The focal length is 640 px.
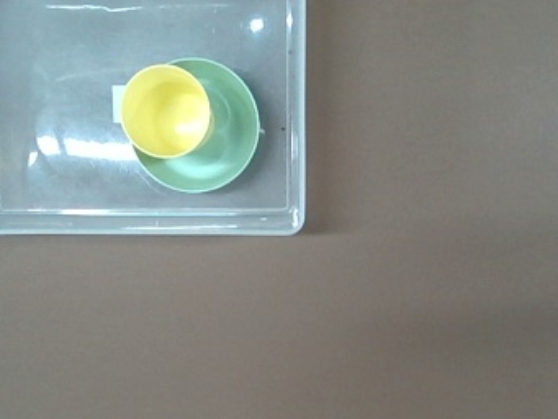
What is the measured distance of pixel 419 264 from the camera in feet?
2.045

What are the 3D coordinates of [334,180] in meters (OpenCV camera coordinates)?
(0.055, -0.027, 0.624)

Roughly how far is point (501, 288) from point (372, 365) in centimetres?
15.1

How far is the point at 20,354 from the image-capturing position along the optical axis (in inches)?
25.32

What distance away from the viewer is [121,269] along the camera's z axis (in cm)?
63.6

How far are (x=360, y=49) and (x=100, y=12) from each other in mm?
250

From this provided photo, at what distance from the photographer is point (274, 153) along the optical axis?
0.627m

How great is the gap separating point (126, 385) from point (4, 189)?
9.06 inches

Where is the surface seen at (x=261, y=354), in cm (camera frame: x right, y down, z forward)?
(-1.8, 14.7, 63.4)

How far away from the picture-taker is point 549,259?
2.028ft

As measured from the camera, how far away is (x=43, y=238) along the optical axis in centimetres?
63.8

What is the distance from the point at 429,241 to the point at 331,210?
0.102 meters

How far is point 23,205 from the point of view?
638mm

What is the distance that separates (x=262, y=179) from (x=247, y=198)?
0.079 feet

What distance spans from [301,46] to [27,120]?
287 millimetres

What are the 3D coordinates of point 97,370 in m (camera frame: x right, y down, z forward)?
(-0.185, 0.165, 0.641)

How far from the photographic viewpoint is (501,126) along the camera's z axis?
24.20 inches

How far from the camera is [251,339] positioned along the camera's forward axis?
2.079ft
